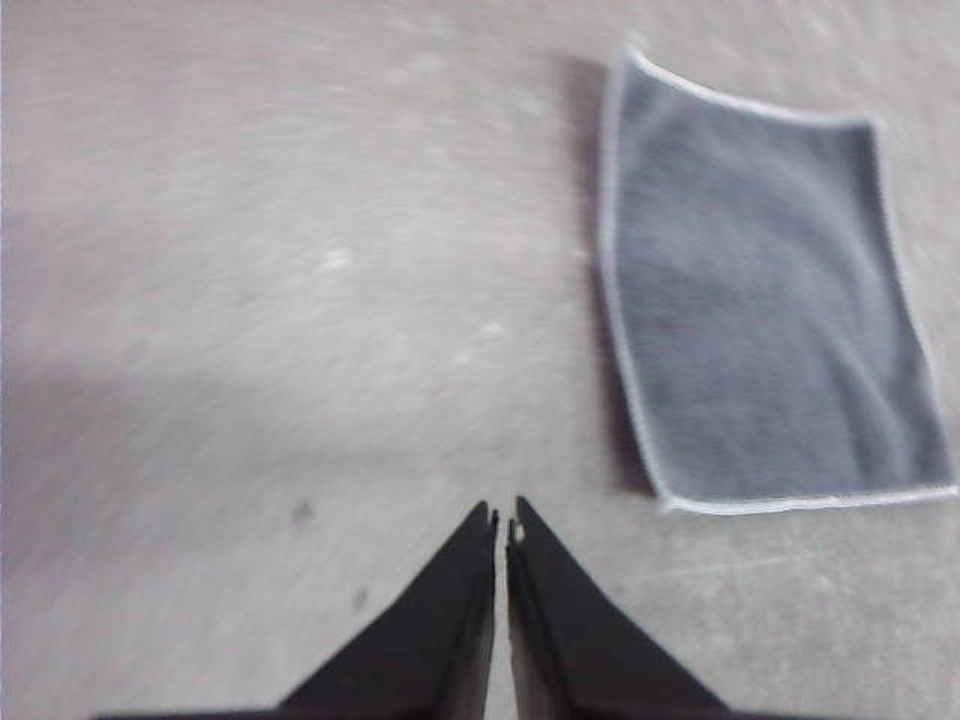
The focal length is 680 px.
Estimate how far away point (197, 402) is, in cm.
25.6
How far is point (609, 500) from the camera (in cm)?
31.0
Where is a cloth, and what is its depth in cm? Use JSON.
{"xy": [771, 359], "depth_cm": 37.2}
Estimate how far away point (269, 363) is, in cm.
27.1
